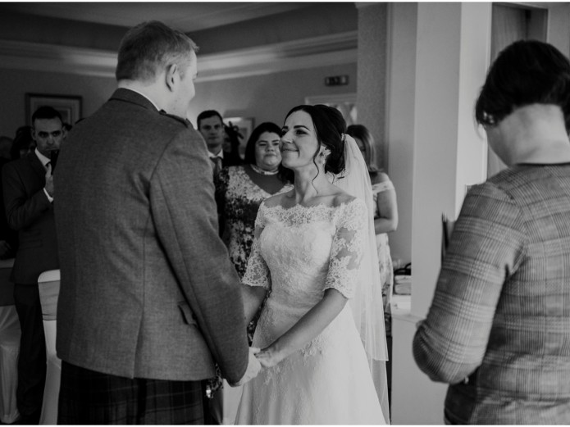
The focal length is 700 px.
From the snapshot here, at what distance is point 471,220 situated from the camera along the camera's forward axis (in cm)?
130

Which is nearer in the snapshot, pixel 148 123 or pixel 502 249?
pixel 502 249

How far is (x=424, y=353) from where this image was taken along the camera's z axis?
4.36 ft

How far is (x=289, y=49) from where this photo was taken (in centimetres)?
872

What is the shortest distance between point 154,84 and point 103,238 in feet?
1.31

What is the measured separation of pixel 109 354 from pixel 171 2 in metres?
7.37

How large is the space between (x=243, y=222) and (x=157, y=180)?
2203 millimetres

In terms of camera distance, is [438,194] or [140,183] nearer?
[140,183]

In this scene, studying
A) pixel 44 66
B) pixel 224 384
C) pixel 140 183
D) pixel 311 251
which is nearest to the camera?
pixel 140 183

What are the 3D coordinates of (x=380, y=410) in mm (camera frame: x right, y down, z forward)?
(326, 668, 2381)

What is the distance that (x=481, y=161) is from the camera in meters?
3.03

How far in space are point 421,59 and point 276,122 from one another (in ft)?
20.0

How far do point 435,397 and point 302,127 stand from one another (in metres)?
1.44

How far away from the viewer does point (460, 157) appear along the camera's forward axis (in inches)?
117

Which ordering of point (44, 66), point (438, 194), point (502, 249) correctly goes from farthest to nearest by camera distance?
point (44, 66) → point (438, 194) → point (502, 249)

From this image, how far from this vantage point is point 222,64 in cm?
1000

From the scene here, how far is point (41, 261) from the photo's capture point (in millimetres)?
3689

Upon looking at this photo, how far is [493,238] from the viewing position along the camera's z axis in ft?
4.17

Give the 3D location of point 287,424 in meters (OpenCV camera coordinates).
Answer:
(0.01, 0.69, 2.30)

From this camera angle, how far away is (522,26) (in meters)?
3.41

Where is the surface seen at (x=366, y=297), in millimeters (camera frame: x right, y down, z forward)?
(324, 334, 2801)

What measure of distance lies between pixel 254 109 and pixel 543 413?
333 inches
